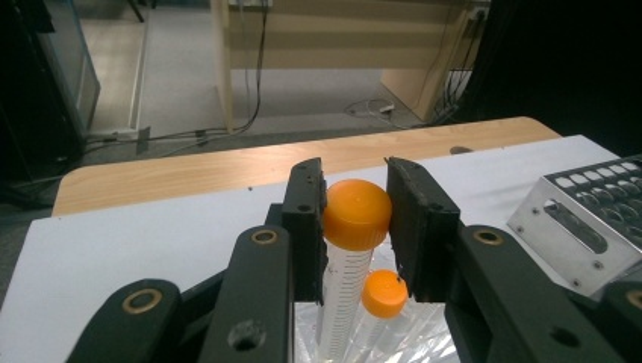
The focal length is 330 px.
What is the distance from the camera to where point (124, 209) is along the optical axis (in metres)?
0.324

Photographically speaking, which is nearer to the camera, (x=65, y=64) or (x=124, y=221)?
(x=124, y=221)

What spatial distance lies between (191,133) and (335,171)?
1.366m

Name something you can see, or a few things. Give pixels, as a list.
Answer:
- orange-capped tube (345, 257)

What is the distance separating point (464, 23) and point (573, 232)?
5.257 ft

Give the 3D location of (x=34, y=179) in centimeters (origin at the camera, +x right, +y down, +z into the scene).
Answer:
(-103.5, -0.9, 117.8)

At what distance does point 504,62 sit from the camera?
1372 millimetres

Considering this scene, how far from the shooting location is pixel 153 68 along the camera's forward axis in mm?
2133

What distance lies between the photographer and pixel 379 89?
2.326 meters

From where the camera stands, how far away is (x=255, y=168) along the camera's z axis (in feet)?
1.414

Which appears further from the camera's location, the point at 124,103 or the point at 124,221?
the point at 124,103

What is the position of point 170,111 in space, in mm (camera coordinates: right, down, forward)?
(-810, -380, 1766)

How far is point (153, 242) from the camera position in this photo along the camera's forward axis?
0.300 meters

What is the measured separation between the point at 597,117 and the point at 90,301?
54.89 inches

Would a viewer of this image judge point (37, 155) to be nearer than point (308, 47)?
Yes

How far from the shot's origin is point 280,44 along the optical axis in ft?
4.714

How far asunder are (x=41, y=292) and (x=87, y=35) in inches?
113.29

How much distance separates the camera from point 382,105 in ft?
7.043
